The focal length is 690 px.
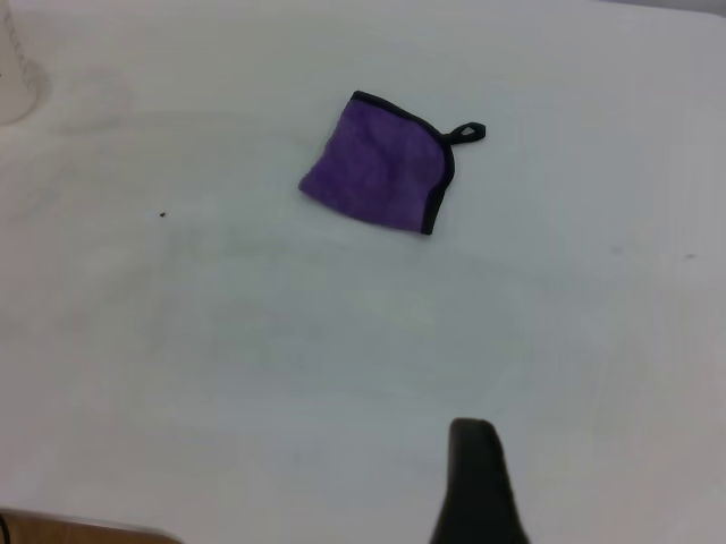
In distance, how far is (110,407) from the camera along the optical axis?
1.602 feet

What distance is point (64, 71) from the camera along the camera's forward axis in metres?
0.657

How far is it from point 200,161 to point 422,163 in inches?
7.64

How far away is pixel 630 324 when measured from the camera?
52.8cm

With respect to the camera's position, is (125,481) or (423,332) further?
(423,332)

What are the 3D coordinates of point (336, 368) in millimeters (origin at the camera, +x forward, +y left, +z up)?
(505, 15, -67)

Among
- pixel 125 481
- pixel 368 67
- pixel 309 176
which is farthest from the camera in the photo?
pixel 368 67

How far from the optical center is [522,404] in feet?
1.621

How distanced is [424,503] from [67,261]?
0.332 meters

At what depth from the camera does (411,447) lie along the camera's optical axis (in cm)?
47.7

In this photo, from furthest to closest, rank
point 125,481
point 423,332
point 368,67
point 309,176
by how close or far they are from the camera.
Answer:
point 368,67 > point 309,176 > point 423,332 > point 125,481

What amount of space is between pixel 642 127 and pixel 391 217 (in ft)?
0.831

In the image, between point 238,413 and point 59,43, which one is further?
point 59,43

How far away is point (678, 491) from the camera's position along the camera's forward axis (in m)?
0.464

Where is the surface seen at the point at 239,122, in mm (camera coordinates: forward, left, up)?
(628, 106, 141)

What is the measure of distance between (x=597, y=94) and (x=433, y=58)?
158 mm

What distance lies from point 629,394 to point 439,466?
149mm

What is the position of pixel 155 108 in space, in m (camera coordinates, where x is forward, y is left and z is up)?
(0.636, 0.184, 0.156)

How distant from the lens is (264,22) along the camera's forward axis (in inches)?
27.48

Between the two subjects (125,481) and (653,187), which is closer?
(125,481)

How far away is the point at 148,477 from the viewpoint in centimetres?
46.3

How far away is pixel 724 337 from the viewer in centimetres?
52.4

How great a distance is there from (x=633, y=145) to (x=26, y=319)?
0.526 metres
